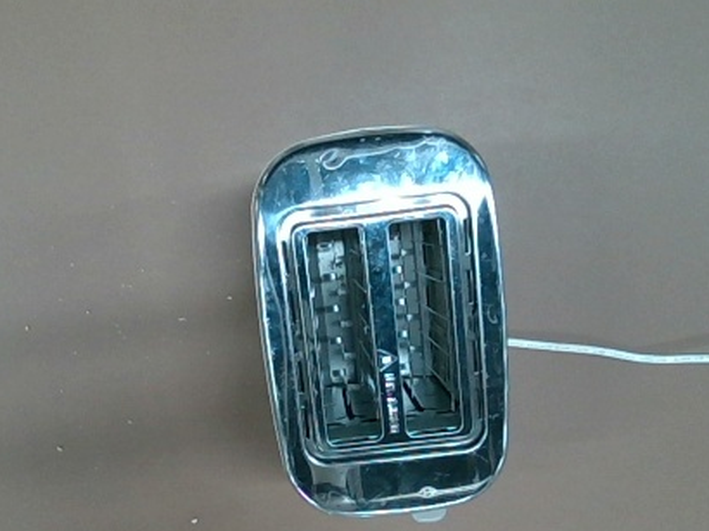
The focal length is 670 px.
> For my lab report, what is the width of the toaster?
(A) 8.9 cm
(B) 15.3 cm
B
> The toaster length?
(A) 51.2 cm
(B) 24.5 cm
(C) 16.9 cm
(D) 35.4 cm
B
> Checking: how far is the toaster from my camera right now?
(A) 25.1 cm
(B) 42.2 cm
(C) 119.0 cm
(D) 70.9 cm
B
